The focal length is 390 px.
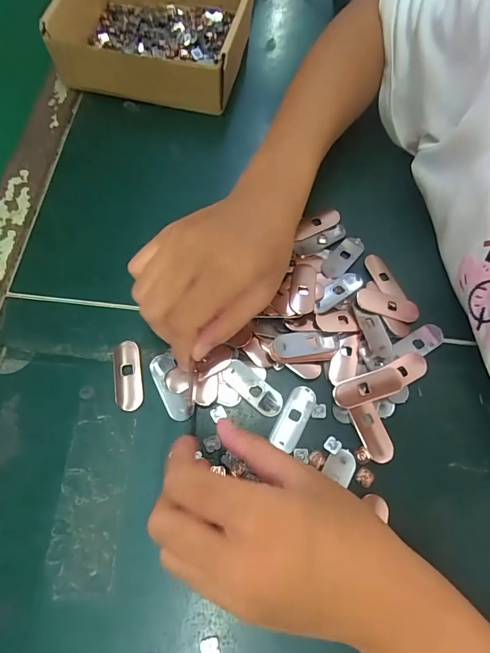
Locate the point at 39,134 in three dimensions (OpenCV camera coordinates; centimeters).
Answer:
(-19.5, -18.3, 37.2)

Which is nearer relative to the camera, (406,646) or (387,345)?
(406,646)

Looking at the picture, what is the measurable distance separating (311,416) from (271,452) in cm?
6.7

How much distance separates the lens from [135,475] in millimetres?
257

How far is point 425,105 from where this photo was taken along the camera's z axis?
311 mm

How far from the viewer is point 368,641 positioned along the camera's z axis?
17.8 cm

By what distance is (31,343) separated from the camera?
289mm

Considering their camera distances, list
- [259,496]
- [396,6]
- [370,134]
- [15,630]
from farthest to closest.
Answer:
1. [370,134]
2. [396,6]
3. [15,630]
4. [259,496]

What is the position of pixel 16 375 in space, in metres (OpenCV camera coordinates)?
(-0.163, 0.035, 0.279)

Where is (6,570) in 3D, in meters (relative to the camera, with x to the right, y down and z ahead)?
(-0.142, 0.145, 0.233)

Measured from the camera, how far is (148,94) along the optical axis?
37.1 centimetres

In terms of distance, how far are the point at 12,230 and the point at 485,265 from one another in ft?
1.18

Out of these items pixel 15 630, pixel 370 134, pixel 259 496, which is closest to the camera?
pixel 259 496

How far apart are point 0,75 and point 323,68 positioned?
134.3cm

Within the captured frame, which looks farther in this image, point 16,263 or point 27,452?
point 16,263

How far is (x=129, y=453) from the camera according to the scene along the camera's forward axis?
0.859 feet

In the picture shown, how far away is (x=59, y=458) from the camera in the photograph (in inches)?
10.20

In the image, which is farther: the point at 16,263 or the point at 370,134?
the point at 370,134

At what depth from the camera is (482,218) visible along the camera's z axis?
0.866 feet

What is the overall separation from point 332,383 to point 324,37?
0.957 feet

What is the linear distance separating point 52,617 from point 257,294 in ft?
0.73

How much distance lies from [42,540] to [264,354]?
18.4 centimetres

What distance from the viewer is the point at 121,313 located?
0.986 feet
